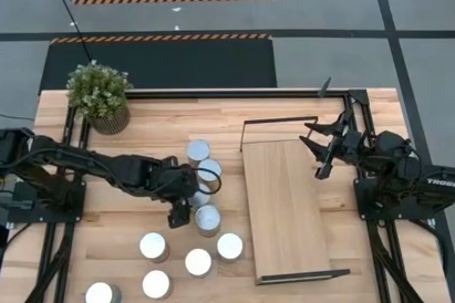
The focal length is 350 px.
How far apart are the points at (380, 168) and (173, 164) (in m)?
0.507
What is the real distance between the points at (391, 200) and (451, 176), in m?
0.163
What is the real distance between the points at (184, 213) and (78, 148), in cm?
29.8
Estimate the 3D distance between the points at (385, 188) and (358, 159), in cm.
13.8
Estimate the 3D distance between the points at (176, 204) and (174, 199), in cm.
1.5
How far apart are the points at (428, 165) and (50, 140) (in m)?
0.834
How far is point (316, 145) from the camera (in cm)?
85.6
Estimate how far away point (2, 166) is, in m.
0.657
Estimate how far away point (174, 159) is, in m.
0.913
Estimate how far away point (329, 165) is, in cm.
82.8
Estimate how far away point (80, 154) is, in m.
0.696
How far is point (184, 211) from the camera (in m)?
0.858
